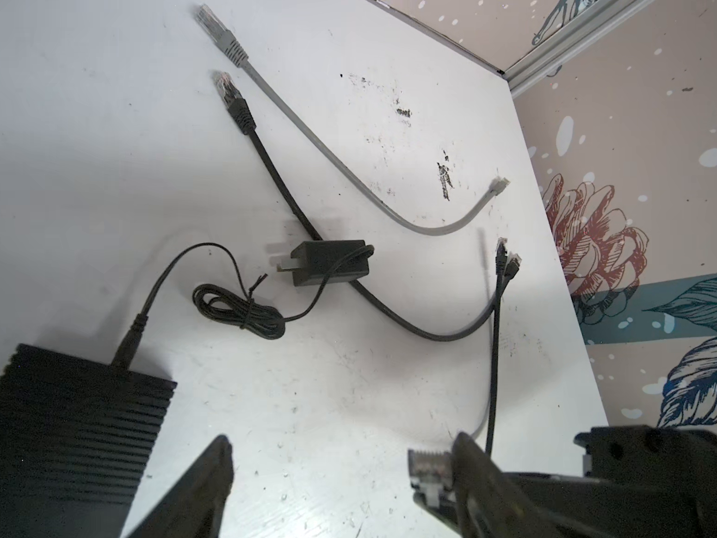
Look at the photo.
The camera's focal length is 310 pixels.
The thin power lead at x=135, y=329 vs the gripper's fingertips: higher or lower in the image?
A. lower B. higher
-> B
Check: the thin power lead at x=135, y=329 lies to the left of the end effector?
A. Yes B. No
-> A
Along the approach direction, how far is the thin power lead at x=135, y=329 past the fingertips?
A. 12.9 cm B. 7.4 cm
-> B
